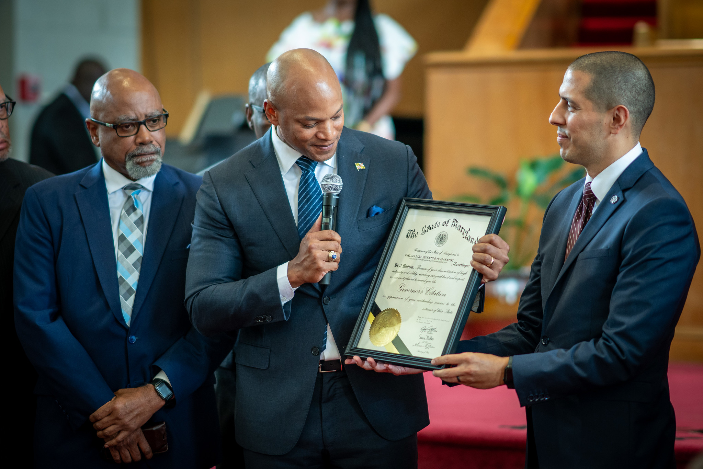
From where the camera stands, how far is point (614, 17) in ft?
44.1

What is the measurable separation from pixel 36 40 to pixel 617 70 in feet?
41.2

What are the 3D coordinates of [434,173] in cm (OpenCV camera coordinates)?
(52, -39, 878)

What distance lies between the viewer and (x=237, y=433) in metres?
3.85

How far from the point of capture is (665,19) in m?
11.0

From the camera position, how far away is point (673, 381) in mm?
7035

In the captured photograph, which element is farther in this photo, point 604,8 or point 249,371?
point 604,8

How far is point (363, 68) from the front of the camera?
1330 centimetres

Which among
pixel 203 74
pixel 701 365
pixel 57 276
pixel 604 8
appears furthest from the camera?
pixel 203 74

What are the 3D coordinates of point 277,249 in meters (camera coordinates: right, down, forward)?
(-0.20, 0.04, 3.70)

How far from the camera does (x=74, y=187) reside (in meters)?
4.26

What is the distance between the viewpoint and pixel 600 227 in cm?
346

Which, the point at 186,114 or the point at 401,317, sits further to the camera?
the point at 186,114

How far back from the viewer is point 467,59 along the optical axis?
8.46 m

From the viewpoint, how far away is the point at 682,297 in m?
3.33

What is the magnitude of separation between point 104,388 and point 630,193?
1.63 meters

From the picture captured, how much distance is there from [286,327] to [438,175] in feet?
16.9

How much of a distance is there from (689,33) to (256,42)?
7.69 m

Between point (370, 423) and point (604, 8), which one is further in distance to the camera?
point (604, 8)

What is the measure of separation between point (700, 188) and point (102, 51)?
1020 centimetres

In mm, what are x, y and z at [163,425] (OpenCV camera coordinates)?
(-552, 562, 4082)

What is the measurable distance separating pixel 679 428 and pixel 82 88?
5.80 m

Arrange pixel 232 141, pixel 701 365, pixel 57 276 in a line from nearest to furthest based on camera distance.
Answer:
1. pixel 57 276
2. pixel 701 365
3. pixel 232 141
